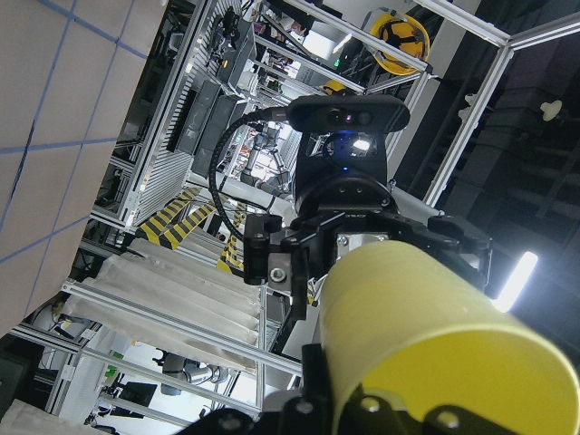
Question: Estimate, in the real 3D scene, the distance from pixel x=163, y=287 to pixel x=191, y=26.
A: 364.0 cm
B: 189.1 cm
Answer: B

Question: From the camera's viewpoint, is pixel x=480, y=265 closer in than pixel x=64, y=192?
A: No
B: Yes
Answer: B

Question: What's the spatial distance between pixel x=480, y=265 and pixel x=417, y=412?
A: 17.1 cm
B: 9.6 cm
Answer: B

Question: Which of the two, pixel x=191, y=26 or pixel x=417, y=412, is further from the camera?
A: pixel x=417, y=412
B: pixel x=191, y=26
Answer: B

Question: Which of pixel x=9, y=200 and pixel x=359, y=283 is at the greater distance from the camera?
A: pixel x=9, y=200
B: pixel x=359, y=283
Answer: A

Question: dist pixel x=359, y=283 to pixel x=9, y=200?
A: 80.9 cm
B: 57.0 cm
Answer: A

